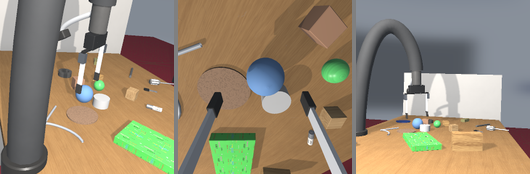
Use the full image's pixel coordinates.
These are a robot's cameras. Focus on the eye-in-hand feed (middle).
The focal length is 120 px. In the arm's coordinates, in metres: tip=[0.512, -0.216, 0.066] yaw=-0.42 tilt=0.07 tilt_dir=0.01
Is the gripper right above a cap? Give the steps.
Cap: pixel (277, 101)
Going straight down, the gripper lands at: (261, 92)
Gap right in the image ≈ 0.029 m
Gap up in the image ≈ -0.040 m
Image right, in the arm's axes = (cos(yaw), sin(yaw)) = (cos(-0.42), sin(-0.42)) = (0.913, -0.408)
Image up, in the arm's axes = (-sin(yaw), cos(yaw)) = (0.408, 0.913)
Move = gap right · image right + gap up · image up = 0.029 · (0.913, -0.408) + (-0.040) · (0.408, 0.913) = (0.010, -0.048) m
Goal = tip + move = (0.512, -0.216) + (0.010, -0.048) = (0.522, -0.264) m
Distance to move = √(0.010² + (-0.048)²) = 0.049 m
Lined up (within 0.02 m)? 0.049 ≥ 0.02, so no
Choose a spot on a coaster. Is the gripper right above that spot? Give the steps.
Coaster: pixel (225, 85)
Going straight down, the gripper lands at: (261, 92)
Gap right in the image ≈ -0.059 m
Gap up in the image ≈ -0.017 m (measured parallel to the ground, though from here the point appears above the landing spot)
Image right, in the arm's axes = (cos(yaw), sin(yaw)) = (cos(-0.42), sin(-0.42)) = (0.913, -0.408)
Image up, in the arm's axes = (-sin(yaw), cos(yaw)) = (0.408, 0.913)
Move = gap right · image right + gap up · image up = -0.059 · (0.913, -0.408) + (-0.017) · (0.408, 0.913) = (-0.061, 0.009) m
Goal = tip + move = (0.512, -0.216) + (-0.061, 0.009) = (0.451, -0.207) m
Distance to move = √((-0.061)² + 0.009²) = 0.062 m
Lined up (within 0.02 m)? 0.062 ≥ 0.02, so no
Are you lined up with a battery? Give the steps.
Battery: pixel (310, 137)
Going straight down, the gripper lands at: (261, 92)
Gap right in the image ≈ 0.129 m
Gap up in the image ≈ -0.181 m
Image right, in the arm's axes = (cos(yaw), sin(yaw)) = (cos(-0.42), sin(-0.42)) = (0.913, -0.408)
Image up, in the arm's axes = (-sin(yaw), cos(yaw)) = (0.408, 0.913)
Move = gap right · image right + gap up · image up = 0.129 · (0.913, -0.408) + (-0.181) · (0.408, 0.913) = (0.044, -0.218) m
Goal = tip + move = (0.512, -0.216) + (0.044, -0.218) = (0.556, -0.434) m
Distance to move = √(0.044² + (-0.218)²) = 0.222 m
Lined up (within 0.02 m)? 0.222 ≥ 0.02, so no
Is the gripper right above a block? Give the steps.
Block: pixel (323, 25)
Going straight down, the gripper lands at: (261, 92)
Gap right in the image ≈ 0.072 m
Gap up in the image ≈ 0.080 m
Image right, in the arm's axes = (cos(yaw), sin(yaw)) = (cos(-0.42), sin(-0.42)) = (0.913, -0.408)
Image up, in the arm's axes = (-sin(yaw), cos(yaw)) = (0.408, 0.913)
Move = gap right · image right + gap up · image up = 0.072 · (0.913, -0.408) + 0.080 · (0.408, 0.913) = (0.098, 0.044) m
Goal = tip + move = (0.512, -0.216) + (0.098, 0.044) = (0.610, -0.172) m
Distance to move = √(0.098² + 0.044²) = 0.107 m
Lined up (within 0.02 m)? 0.107 ≥ 0.02, so no
